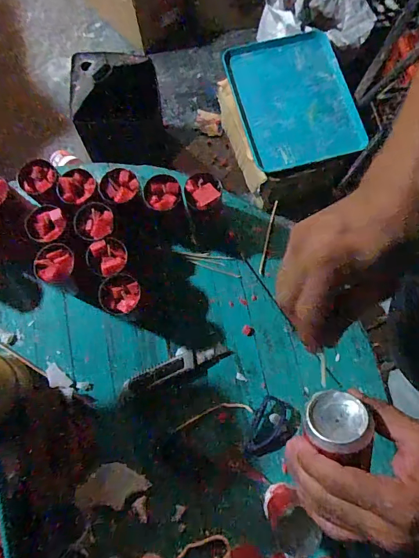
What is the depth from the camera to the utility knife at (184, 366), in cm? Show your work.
Opposite edges: (132, 393), (220, 344)
True size across the line of sight ≈ 14.4 cm
Size in the image = sqrt((220 - 132)^2 + (393 - 344)^2) = 101 px
Focal length ≈ 380 px
Distance = focal length * true size / size in the image = 380 * 14.4 / 101 = 54.2 cm
